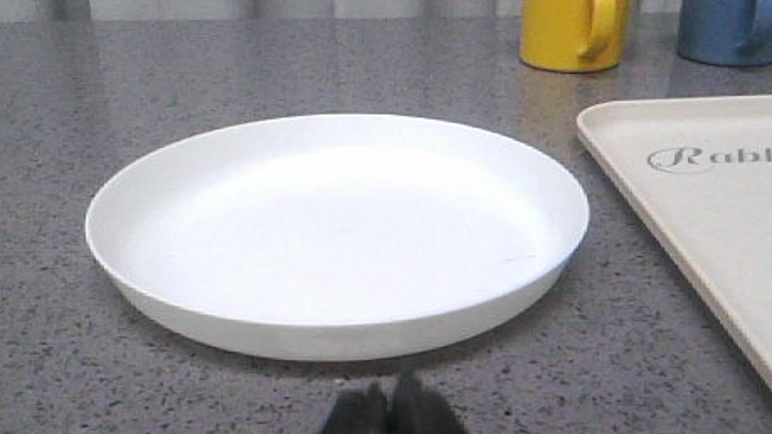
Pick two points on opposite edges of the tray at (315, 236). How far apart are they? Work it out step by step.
Actual span ~ 17.0 cm
Edges: (86, 237), (582, 237)
Span in the image = 582 - 86 = 496 px
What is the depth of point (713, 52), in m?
0.552
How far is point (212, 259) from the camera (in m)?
0.310
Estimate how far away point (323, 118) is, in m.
0.394
